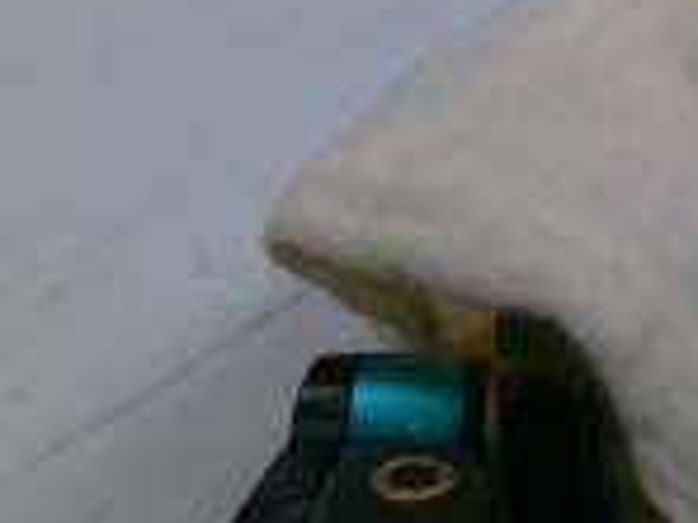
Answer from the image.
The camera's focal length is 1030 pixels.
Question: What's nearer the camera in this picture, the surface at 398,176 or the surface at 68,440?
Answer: Going with the surface at 398,176.

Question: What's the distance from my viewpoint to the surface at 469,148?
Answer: 10.9 cm, roughly.

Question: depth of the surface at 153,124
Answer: Roughly 16.9 cm.

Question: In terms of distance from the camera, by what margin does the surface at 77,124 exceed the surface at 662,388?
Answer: 8.6 cm farther.

